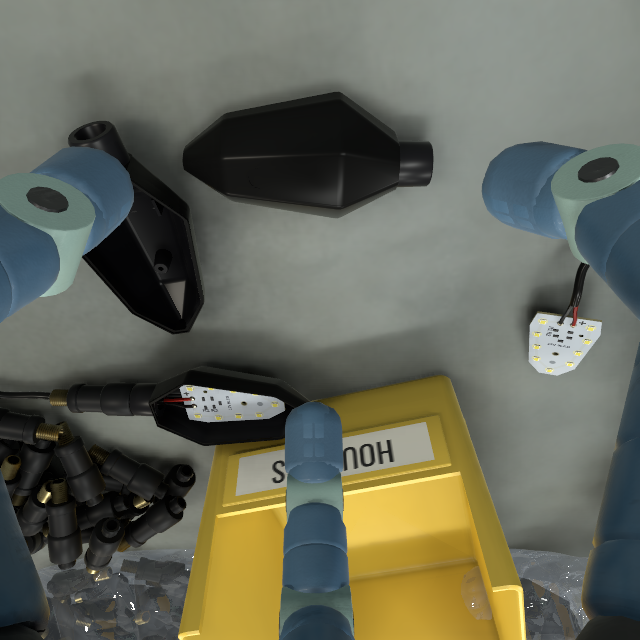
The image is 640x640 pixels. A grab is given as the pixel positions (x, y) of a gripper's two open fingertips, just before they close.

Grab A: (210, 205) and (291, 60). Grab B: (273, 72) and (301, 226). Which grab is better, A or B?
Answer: B

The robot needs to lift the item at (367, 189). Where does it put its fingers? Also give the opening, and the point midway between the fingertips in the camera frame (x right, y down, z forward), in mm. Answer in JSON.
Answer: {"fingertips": [[293, 50], [316, 236]], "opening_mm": 78, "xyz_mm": [-6, -68, 217]}

